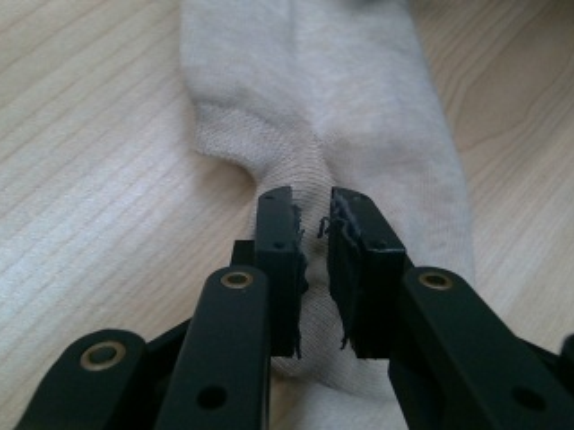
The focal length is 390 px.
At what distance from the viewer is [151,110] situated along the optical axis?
0.357 ft

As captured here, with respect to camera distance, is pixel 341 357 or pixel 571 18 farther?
pixel 571 18

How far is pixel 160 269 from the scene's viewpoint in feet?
0.331

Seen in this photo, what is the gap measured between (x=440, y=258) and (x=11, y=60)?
12.9 cm

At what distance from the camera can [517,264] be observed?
127 mm

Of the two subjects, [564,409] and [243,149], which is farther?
[243,149]

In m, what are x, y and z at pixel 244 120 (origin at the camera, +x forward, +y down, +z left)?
(0.095, -0.023, 0.010)

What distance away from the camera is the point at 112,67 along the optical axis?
109mm

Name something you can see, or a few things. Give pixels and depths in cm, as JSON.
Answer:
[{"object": "sock", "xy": [359, 106], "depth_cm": 10.4}]

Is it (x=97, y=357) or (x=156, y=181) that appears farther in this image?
(x=156, y=181)

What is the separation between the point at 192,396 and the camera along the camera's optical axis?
49 millimetres

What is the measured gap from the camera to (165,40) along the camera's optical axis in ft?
0.374

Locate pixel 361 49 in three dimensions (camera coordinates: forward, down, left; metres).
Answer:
(0.112, -0.048, -0.021)

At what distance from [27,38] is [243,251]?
0.289 ft

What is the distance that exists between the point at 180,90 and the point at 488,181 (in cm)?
10.2

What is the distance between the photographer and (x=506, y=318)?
0.402ft

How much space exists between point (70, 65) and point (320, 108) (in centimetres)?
7.1

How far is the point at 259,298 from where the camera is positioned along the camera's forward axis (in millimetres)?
66
